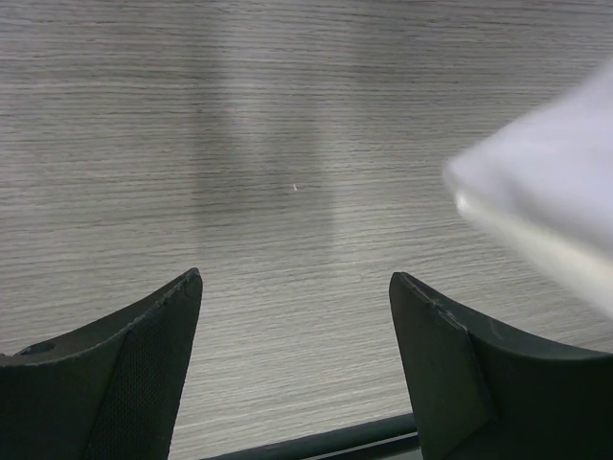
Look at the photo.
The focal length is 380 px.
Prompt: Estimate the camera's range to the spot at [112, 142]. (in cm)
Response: Roughly 16.9 centimeters.

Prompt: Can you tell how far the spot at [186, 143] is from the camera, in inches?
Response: Depth: 7.0 inches.

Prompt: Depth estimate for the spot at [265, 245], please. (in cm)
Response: Roughly 20.5 centimeters.

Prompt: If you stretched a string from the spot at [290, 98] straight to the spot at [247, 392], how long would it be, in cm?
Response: About 17.4 centimeters apart.

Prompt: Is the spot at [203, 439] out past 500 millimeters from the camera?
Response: no

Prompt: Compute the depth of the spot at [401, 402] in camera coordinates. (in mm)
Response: 271 millimeters or so.

